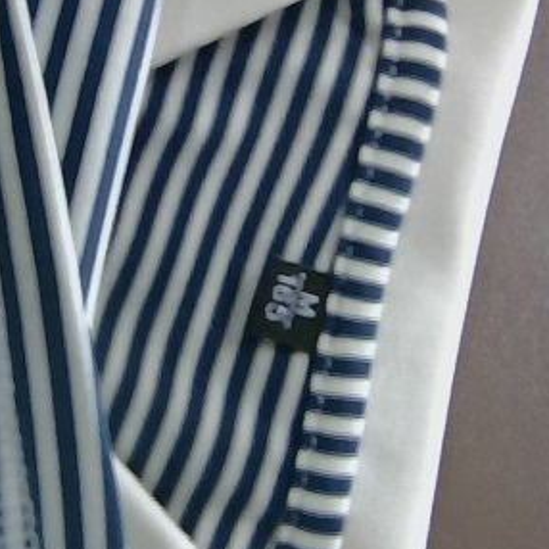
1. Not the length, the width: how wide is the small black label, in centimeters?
Around 1.3 cm across.
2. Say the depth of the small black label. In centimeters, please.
15.6 cm.
